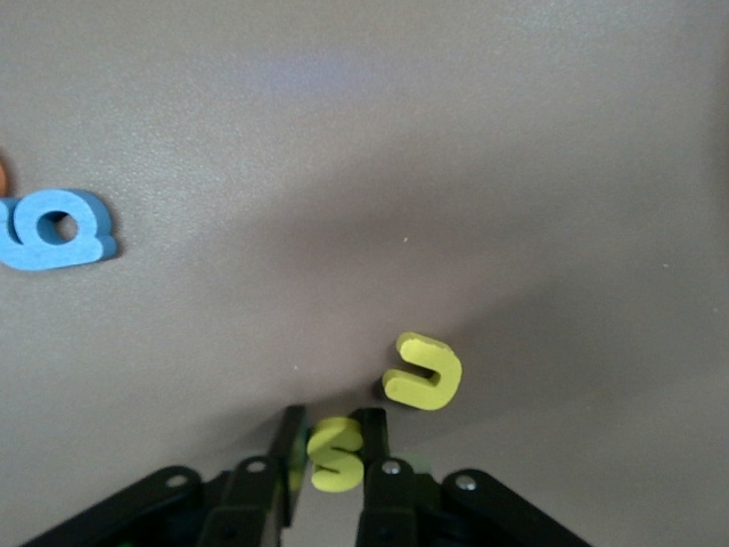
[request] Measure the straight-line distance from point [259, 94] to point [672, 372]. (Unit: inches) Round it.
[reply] 7 in.
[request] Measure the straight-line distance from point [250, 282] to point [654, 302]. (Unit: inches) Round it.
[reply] 6 in.
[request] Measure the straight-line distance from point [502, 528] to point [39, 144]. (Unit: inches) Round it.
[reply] 7 in.
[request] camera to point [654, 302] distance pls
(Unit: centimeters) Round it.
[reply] 16 cm.
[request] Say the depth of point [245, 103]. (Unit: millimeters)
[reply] 141 mm.
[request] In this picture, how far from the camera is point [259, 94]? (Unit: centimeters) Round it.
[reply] 14 cm.
